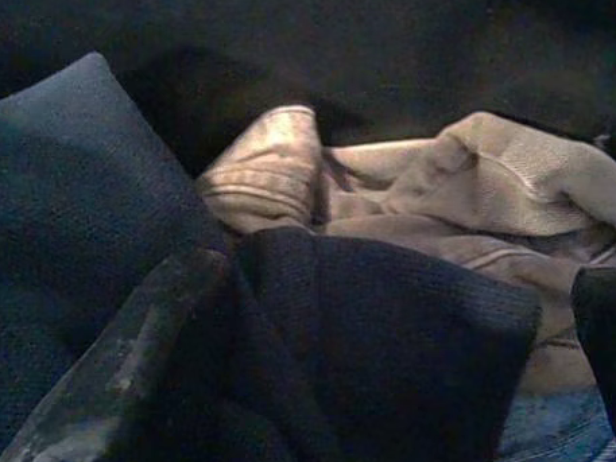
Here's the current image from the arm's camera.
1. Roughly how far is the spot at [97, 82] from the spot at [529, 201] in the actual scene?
Approx. 110 mm
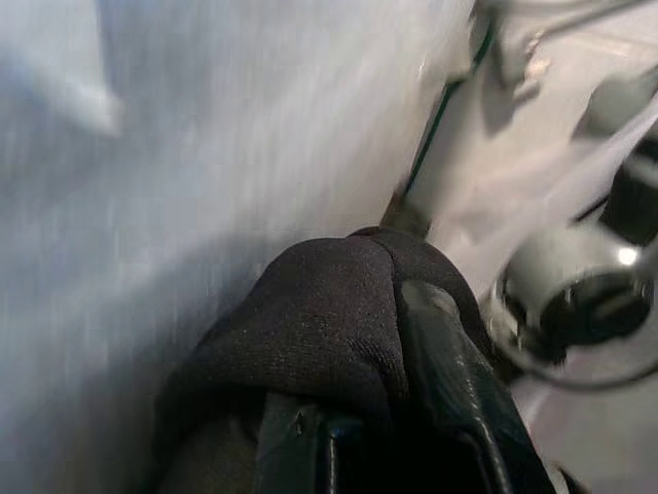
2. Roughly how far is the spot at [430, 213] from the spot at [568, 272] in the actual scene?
Approx. 291 mm
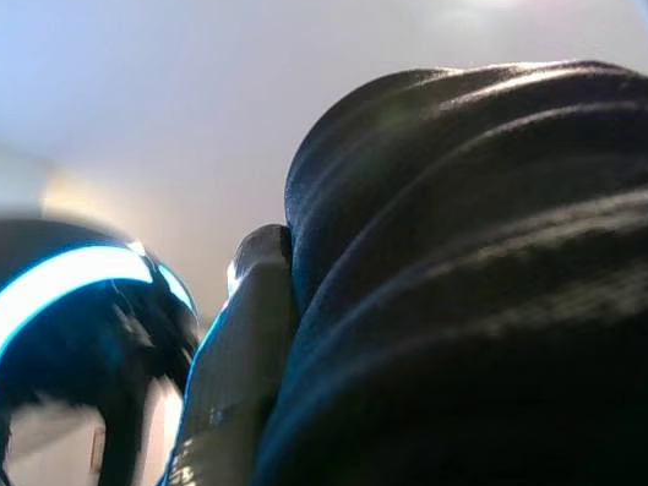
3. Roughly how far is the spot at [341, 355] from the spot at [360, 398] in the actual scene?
Approx. 9 mm
